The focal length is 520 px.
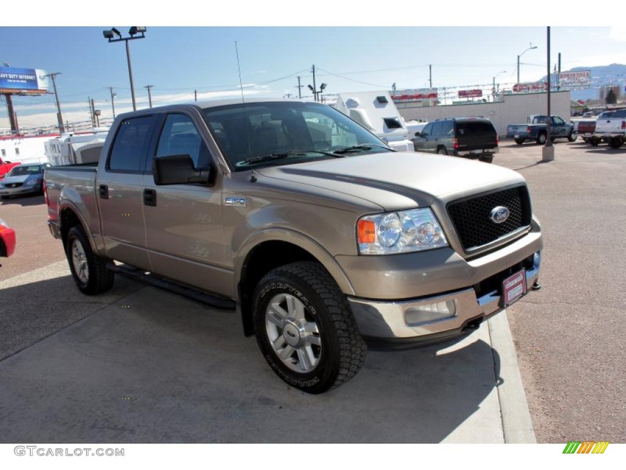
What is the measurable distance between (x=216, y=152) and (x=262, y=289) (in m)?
1.08

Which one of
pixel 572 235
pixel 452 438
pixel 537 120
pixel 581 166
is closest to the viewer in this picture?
pixel 452 438

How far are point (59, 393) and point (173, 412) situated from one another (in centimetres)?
96

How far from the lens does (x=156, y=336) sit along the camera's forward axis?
4.60 m

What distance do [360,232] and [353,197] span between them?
23 cm

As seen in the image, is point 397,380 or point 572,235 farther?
point 572,235

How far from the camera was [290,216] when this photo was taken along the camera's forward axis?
3242mm

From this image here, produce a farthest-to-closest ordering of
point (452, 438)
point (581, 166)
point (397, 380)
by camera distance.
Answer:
1. point (581, 166)
2. point (397, 380)
3. point (452, 438)

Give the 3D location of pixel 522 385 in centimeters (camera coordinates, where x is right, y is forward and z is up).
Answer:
(139, 343, -100)

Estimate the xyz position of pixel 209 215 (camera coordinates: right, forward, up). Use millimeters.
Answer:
(-769, 3838, 147)

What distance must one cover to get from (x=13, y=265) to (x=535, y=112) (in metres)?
49.2

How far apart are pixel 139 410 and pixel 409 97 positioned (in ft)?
196

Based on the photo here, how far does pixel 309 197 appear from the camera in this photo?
3.15 m

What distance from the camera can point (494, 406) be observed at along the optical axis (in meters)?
3.19

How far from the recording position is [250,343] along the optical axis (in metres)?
4.38

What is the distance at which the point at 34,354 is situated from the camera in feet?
14.2

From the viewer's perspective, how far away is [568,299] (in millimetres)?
4852

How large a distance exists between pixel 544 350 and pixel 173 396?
2729 mm

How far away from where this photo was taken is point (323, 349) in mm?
3164

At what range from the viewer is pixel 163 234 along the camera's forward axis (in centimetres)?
431

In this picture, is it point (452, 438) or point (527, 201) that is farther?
point (527, 201)

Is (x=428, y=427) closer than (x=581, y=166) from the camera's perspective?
Yes

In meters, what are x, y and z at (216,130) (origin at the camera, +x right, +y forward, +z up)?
(-0.73, 3.90, 0.79)
